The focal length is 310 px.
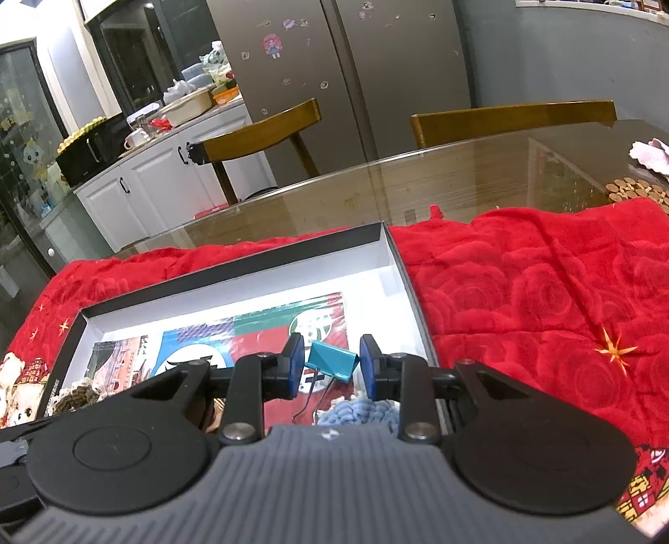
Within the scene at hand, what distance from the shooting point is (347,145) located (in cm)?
123.1

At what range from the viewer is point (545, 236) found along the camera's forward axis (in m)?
0.196

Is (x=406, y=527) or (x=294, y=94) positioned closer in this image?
(x=406, y=527)

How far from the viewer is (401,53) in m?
0.998

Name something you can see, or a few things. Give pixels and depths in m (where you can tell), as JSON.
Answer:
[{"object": "teal binder clip", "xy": [332, 359], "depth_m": 0.131}, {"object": "red blanket", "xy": [522, 293], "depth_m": 0.178}, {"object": "glass tabletop", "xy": [418, 188]}]

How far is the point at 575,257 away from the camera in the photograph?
173 millimetres

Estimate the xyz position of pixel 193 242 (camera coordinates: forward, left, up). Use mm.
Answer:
(403, 190, 31)

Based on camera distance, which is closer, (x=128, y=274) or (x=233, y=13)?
(x=128, y=274)

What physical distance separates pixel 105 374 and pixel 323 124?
117.3cm

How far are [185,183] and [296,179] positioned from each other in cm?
76.3

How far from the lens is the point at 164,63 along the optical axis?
154.6 cm

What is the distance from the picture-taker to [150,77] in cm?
159.1

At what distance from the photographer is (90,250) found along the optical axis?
1.754 metres

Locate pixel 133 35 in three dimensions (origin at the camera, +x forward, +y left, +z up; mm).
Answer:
(1360, 1355, 1578)

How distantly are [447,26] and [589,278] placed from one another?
1.268 meters

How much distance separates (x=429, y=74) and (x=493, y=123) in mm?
780

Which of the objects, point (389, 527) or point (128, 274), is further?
point (128, 274)

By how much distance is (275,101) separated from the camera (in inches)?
43.09
